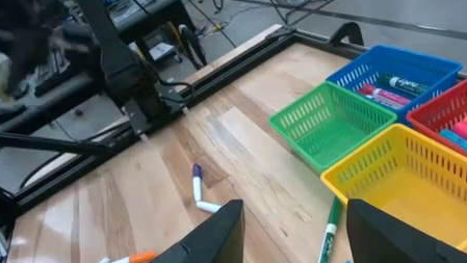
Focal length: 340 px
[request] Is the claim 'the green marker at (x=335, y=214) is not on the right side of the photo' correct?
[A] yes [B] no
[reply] B
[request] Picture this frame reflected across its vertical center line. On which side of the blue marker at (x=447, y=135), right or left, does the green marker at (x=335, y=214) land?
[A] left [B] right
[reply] B
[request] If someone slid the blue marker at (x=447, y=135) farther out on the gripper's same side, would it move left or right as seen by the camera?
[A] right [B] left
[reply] A
